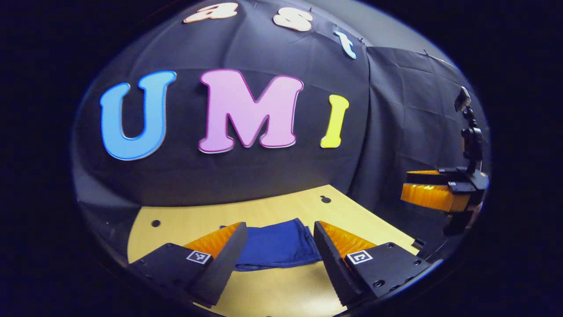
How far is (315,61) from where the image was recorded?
0.408 m

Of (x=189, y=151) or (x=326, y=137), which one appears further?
(x=326, y=137)

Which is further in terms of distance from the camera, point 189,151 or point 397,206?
point 397,206

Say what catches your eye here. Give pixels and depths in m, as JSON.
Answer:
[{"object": "wooden table", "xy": [184, 220], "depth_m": 0.449}, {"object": "blue jeans", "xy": [277, 244], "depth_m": 0.390}]

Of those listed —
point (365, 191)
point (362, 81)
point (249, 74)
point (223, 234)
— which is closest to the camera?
point (223, 234)

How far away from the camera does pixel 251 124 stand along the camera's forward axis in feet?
1.367

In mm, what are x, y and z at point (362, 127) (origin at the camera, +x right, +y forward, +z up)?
(460, 684, 217)

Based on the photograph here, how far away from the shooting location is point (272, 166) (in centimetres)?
54.2

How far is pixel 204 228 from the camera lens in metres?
0.437

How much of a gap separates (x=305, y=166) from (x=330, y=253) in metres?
0.547

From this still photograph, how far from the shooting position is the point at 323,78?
457mm

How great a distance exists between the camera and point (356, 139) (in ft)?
2.282

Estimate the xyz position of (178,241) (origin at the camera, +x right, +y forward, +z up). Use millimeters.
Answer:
(-387, 336, -343)

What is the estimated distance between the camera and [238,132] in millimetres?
414

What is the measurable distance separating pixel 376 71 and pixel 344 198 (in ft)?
2.969

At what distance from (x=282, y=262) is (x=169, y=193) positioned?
0.494m

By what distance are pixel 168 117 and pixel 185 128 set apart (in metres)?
0.073

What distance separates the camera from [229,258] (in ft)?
0.249
